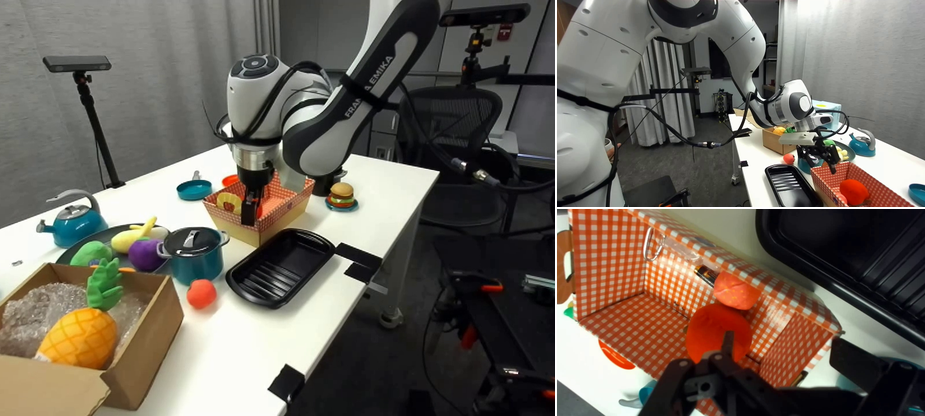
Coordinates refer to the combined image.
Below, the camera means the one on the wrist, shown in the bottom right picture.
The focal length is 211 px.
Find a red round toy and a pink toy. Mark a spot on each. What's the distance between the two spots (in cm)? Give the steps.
Red round toy: pixel (718, 329), depth: about 23.4 cm
Pink toy: pixel (736, 290), depth: about 21.6 cm
Gap across the image: about 4.6 cm
Depth gap = 23.4 - 21.6 = 1.8 cm
Total distance = sqrt(gap across the image^2 + depth gap^2) = sqrt(4.6^2 + 1.8^2) = 4.9 cm
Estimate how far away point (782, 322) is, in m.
0.266
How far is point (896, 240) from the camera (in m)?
0.191
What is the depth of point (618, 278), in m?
0.278
